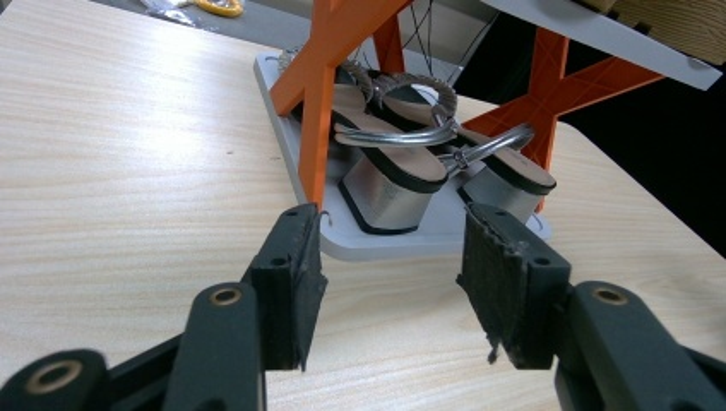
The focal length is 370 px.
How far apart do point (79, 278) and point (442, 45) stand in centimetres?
177.6

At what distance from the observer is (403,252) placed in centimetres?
25.9

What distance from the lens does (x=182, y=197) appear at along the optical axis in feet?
0.730

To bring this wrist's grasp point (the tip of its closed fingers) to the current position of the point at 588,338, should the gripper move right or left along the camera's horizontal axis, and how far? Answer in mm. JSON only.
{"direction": "right", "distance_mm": 27}

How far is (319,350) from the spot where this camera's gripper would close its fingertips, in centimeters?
10.5

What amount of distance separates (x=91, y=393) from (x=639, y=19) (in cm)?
29.3

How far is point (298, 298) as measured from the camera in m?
0.076

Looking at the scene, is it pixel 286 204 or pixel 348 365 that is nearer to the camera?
pixel 348 365

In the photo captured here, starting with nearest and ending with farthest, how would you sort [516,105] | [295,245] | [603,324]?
[603,324] → [295,245] → [516,105]

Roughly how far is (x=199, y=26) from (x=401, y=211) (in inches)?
75.24

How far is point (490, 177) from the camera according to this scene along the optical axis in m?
0.305

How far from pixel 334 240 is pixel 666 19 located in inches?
9.13

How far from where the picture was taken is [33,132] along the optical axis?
0.702 ft

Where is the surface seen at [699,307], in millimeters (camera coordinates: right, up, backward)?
(353, -106, -387)

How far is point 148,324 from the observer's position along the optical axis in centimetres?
16.5

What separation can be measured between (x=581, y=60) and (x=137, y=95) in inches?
52.84

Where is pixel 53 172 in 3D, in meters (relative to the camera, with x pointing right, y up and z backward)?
(-0.168, 0.019, -0.200)

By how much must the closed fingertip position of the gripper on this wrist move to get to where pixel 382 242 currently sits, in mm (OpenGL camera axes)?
(4, -17, -135)

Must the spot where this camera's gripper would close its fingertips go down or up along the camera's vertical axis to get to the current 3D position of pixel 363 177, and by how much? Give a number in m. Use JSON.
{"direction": "up", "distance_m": 0.027}

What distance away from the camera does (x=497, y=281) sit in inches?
3.28

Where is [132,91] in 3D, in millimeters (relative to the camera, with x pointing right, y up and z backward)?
(-171, 85, -273)

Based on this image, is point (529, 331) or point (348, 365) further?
point (348, 365)

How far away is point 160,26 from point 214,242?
0.271 meters

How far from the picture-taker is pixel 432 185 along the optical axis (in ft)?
0.762

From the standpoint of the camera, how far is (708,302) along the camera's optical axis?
403mm

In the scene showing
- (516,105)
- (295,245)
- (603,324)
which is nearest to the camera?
(603,324)
